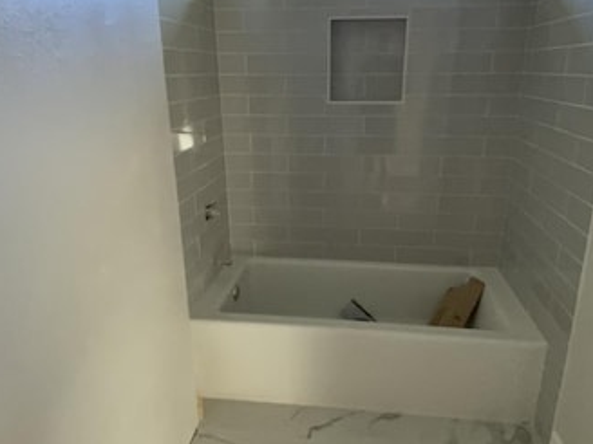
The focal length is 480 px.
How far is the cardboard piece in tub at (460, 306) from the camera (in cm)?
236.1
